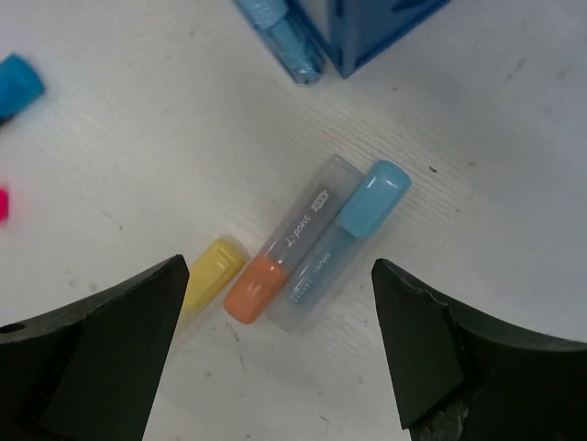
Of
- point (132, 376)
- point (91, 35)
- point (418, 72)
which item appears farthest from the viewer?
point (91, 35)

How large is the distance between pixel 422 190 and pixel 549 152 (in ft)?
0.24

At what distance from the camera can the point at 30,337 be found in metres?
0.07

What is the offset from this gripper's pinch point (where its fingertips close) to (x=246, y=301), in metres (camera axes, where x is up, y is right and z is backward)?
(-0.029, -0.022, -0.068)

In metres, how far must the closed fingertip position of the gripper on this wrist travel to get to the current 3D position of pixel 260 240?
0.08

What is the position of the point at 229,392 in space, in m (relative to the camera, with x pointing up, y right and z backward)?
(-0.114, -0.044, -0.244)

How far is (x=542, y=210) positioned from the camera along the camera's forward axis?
0.21m

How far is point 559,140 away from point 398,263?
0.12 meters

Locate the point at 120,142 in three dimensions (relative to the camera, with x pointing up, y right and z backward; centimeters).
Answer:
(5.4, -11.3, -23.4)

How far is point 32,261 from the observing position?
0.25 meters

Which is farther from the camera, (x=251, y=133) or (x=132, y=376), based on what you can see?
(x=251, y=133)

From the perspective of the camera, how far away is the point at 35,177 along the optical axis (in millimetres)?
243

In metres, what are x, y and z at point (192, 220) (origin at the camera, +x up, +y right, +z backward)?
(0.003, -0.066, -0.234)

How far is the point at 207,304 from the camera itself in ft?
0.76

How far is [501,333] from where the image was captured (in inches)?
2.92

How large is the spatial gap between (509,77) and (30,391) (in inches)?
9.72

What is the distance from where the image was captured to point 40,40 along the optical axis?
232mm

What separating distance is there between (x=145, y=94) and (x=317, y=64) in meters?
0.11

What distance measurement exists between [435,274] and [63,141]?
0.841 feet

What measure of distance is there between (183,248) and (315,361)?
114 millimetres

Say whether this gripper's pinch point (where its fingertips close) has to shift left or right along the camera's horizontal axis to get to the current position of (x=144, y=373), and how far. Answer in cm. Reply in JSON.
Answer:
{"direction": "left", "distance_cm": 3.9}

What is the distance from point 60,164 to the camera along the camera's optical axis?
0.24 metres

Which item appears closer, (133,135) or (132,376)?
(132,376)

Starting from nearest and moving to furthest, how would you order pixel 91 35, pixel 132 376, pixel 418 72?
pixel 132 376 → pixel 418 72 → pixel 91 35

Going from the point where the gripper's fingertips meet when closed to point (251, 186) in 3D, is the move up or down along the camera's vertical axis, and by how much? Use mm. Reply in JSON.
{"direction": "up", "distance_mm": 42}

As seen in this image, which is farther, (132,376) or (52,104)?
(52,104)

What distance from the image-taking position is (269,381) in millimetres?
240
